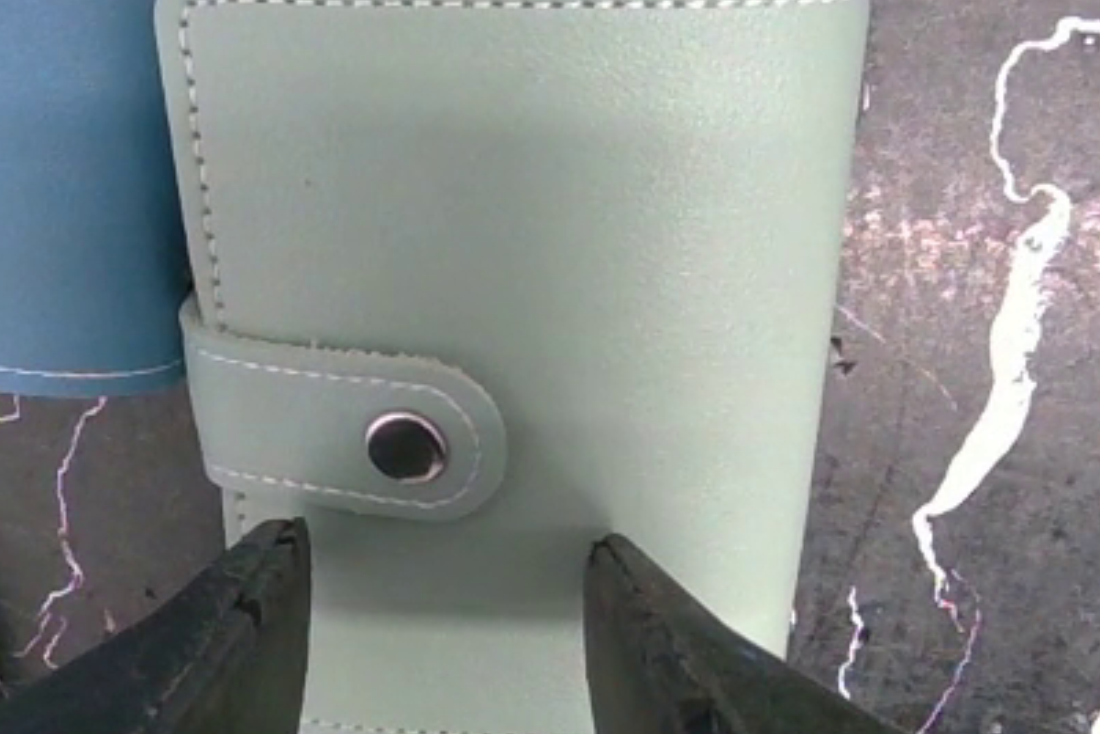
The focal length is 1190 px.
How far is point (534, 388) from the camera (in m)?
0.138
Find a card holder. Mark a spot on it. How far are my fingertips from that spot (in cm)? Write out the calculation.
Where the fingertips would meet: pixel (440, 554), depth ≈ 14.9 cm
Card holder: pixel (518, 138), depth ≈ 12.4 cm
Ahead = object depth − fingertip depth = 12.4 − 14.9 = -2.5 cm
Right of the fingertips ≈ 0.8 cm
Down from the fingertips ≈ -4.6 cm
Total distance = √(ahead² + right² + down²) = √((-2.5)² + 0.8² + (-4.6)²) = 5.3 cm
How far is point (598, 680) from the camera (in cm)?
13.1
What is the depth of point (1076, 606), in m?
0.172
